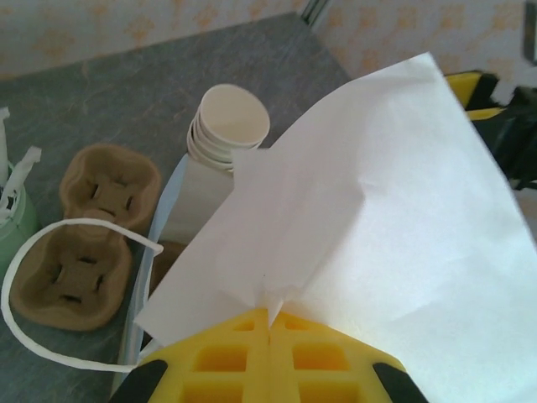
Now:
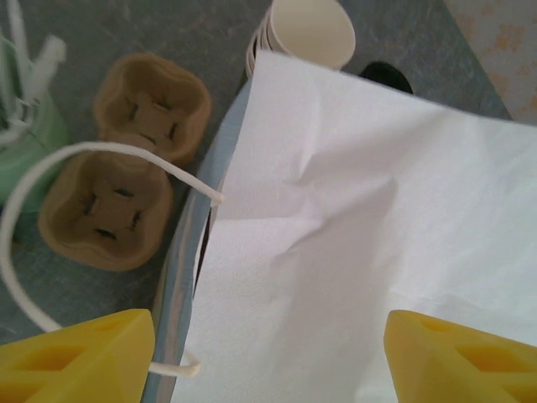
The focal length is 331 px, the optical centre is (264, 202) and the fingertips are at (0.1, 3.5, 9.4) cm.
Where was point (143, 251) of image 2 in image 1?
[107, 307]
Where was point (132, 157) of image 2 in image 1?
[93, 227]
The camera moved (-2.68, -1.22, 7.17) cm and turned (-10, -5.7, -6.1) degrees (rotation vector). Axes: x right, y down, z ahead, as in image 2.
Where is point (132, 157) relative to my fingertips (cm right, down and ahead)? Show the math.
In image 1: (93, 227)
Lens distortion: small
With the camera's turn undone = (93, 227) rotated by (10, 5.7, 6.1) degrees = (133, 153)
Parallax in y = 153 - 157 = -4 px, too small to triangulate
Estimated depth ≈ 31.3 cm
Right of the camera = (x - centre x) × depth / focal length = (132 - 264) × 31.3 / 331 = -12.5 cm
Down from the camera = (y - centre y) × depth / focal length = (157 - 202) × 31.3 / 331 = -4.3 cm
Offset = (right, down, depth) - fingertips = (-12.5, -4.3, 31.3) - (0.1, 3.5, 9.4) = (-12.6, -7.8, 21.9) cm
Between the fingers? no
